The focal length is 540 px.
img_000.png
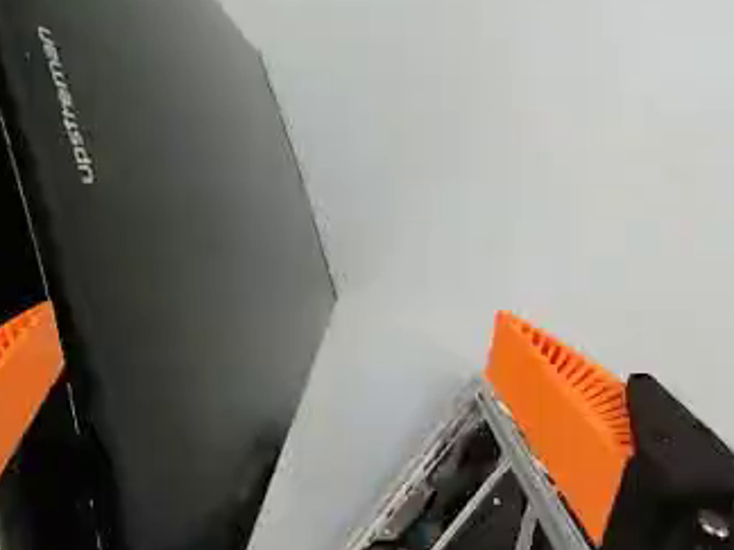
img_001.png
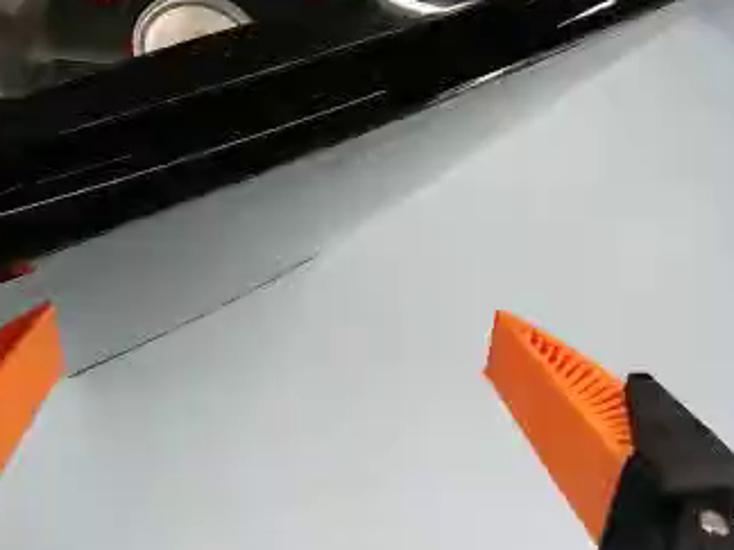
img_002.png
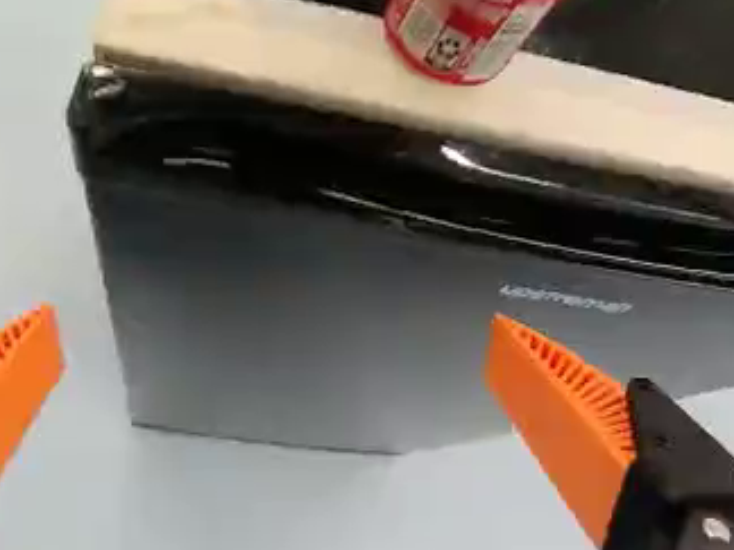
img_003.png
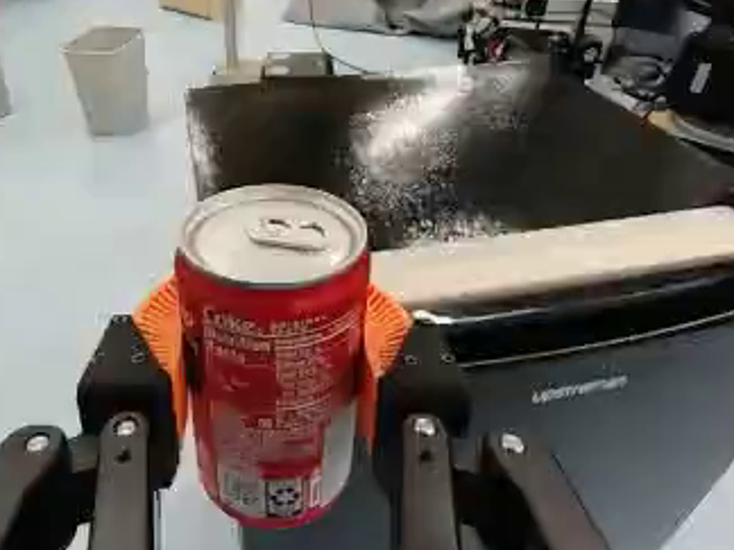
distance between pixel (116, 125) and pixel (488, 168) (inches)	78.7
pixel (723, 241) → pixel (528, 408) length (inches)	7.6
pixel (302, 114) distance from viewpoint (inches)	22.8
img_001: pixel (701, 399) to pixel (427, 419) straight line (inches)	25.3
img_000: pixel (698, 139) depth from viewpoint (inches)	36.2
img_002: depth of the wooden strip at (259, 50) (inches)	8.5
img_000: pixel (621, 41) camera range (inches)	35.5
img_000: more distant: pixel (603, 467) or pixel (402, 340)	pixel (402, 340)
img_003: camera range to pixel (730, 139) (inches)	60.3
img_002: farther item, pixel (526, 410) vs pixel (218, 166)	pixel (218, 166)
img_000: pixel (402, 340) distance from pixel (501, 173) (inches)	12.7
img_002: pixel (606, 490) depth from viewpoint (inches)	5.4
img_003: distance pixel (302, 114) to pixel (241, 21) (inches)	129.9
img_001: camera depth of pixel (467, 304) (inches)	43.3
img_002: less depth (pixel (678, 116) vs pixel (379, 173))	pixel (379, 173)
